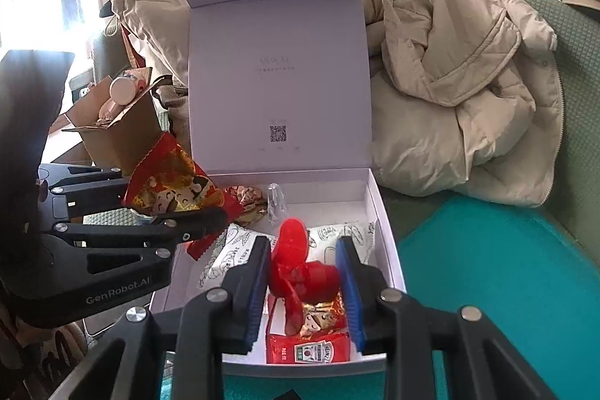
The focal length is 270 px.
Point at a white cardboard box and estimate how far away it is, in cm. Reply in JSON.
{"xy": [278, 53], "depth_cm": 31.2}
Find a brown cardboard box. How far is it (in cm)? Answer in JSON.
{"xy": [121, 143], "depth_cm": 39.2}
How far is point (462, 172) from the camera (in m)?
0.31
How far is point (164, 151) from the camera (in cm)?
15.0
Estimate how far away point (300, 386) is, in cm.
18.8
